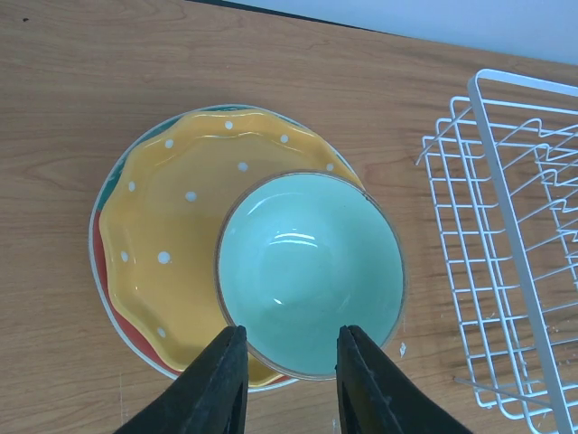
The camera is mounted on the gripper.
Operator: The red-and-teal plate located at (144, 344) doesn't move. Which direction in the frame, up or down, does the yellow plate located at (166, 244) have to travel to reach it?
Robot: Down
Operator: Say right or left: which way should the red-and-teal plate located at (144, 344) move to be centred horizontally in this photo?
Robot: Right
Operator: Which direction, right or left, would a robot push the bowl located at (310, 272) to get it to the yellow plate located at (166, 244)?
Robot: Left
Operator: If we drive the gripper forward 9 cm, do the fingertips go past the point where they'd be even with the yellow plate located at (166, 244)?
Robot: Nope
